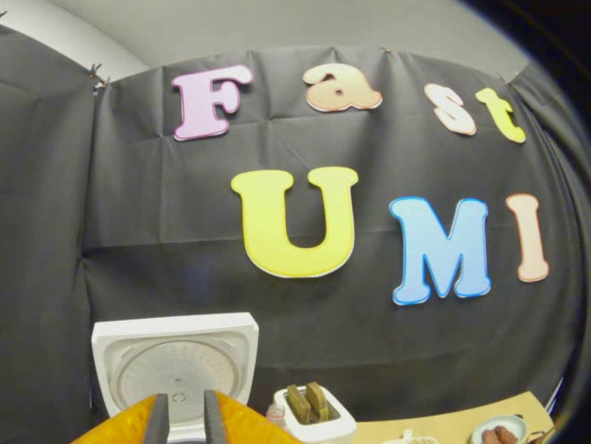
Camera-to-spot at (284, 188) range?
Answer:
Approximately 84 cm.
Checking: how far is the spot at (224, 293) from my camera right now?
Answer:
Approximately 79 cm.
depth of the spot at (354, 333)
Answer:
Approximately 76 cm.
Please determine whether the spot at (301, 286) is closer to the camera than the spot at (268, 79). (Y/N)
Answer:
Y.
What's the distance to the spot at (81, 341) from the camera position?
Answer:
Approximately 68 cm.
